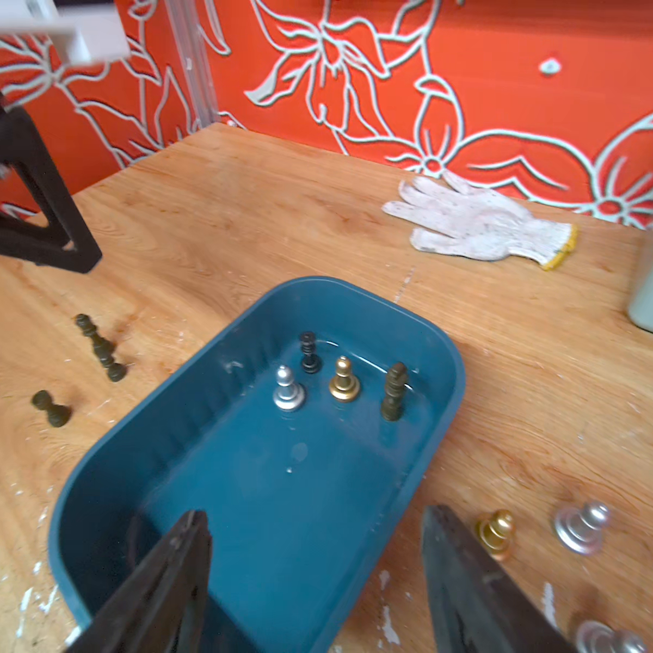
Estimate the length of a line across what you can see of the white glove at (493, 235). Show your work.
Physical span ≈ 20.4 cm
Opposite edges: (401, 197), (558, 263)
Span in pixels = √((558 − 401)² + (263 − 197)²) = 170 px
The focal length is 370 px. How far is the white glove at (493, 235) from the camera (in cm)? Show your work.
Depth = focal length × physical span ÷ span in pixels = 370 × 20.4 ÷ 170 = 44.4 cm
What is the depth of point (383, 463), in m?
0.266
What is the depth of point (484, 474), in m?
0.258
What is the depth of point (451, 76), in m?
0.490
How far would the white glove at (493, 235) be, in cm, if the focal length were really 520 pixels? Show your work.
Depth = focal length × physical span ÷ span in pixels = 520 × 20.4 ÷ 170 = 62.4 cm
